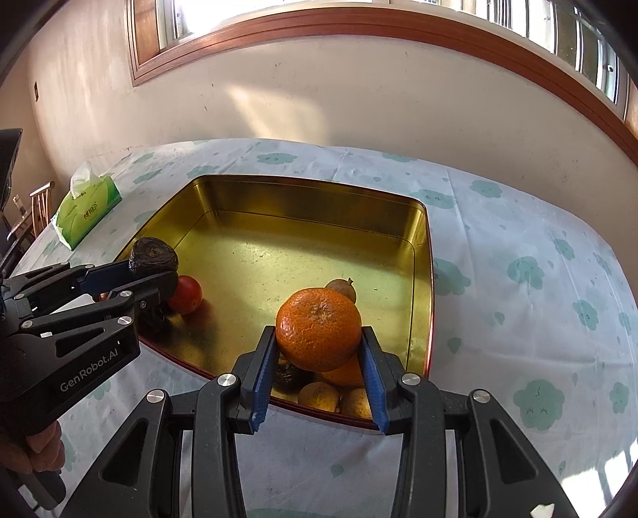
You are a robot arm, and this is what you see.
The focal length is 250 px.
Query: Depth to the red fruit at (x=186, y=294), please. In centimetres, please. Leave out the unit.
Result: 16.5
